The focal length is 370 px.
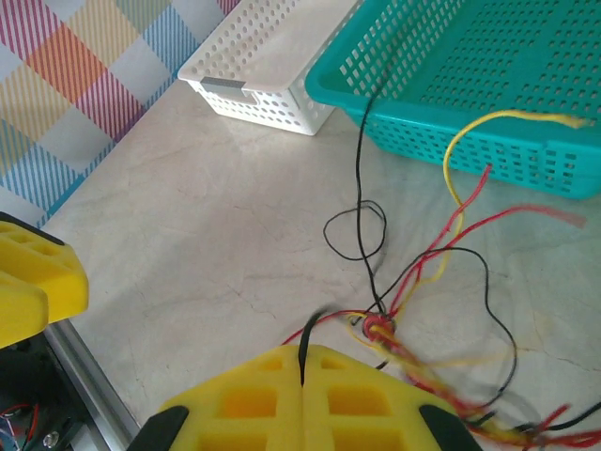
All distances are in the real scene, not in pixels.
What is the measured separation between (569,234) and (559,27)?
23.3 centimetres

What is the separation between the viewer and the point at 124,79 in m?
0.668

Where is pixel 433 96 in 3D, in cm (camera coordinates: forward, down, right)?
(39.0, -13.9, 14.6)

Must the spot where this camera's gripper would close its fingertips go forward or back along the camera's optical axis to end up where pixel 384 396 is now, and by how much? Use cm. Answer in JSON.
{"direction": "back", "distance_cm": 2.5}

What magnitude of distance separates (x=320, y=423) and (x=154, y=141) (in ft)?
1.989

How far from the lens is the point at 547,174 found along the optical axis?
0.257 m

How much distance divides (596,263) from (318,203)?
23.3 centimetres

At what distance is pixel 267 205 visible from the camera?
415 mm

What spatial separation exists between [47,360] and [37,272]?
1.108ft

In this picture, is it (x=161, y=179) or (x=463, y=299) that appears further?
(x=161, y=179)

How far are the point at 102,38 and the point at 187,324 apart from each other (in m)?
0.533

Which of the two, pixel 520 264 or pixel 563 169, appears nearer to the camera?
pixel 563 169

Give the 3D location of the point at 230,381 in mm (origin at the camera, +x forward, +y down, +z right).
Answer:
(73, 31, -13)

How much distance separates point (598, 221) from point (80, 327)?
528 mm

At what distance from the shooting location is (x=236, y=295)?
0.369m

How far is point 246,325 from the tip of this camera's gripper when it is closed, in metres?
0.265

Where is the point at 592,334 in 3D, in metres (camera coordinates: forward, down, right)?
(0.236, 0.069, 0.191)

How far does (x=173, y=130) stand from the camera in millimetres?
586

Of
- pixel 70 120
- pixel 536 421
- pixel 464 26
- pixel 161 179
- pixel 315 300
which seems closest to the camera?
pixel 536 421

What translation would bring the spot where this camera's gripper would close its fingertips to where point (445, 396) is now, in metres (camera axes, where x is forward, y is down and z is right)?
(0.159, 0.081, 0.101)

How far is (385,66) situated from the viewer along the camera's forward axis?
372 mm

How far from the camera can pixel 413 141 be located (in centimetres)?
31.6

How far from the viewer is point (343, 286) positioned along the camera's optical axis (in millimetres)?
327

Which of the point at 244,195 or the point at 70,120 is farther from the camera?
the point at 70,120

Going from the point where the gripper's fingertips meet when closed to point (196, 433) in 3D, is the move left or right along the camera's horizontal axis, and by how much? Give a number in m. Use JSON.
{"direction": "left", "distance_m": 0.017}

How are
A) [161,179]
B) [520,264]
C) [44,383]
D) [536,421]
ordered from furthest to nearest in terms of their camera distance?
1. [161,179]
2. [44,383]
3. [520,264]
4. [536,421]

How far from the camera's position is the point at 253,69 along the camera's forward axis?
56.1cm
